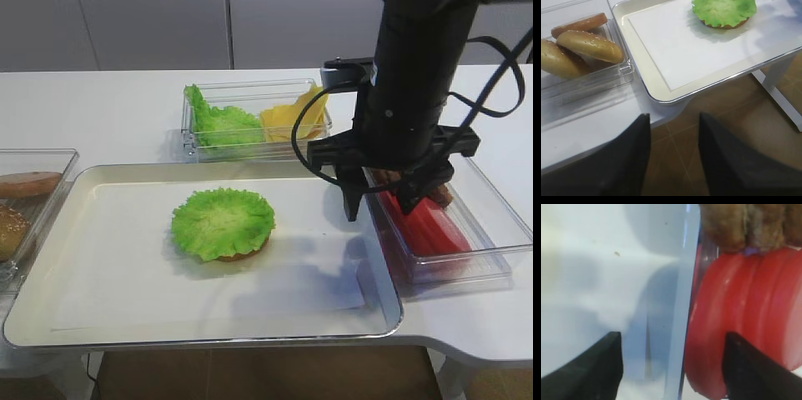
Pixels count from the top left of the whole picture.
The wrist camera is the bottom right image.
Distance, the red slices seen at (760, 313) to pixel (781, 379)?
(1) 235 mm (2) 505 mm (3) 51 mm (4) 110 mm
(3)
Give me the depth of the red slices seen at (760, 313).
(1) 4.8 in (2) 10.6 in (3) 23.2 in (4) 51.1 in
(1)
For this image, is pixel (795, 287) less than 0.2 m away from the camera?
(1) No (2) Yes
(2)
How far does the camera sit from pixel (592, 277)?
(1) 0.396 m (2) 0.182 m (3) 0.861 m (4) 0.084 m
(2)
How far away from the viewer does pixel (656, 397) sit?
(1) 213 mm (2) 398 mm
(1)
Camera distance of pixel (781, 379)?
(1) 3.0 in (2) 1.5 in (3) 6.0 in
(1)
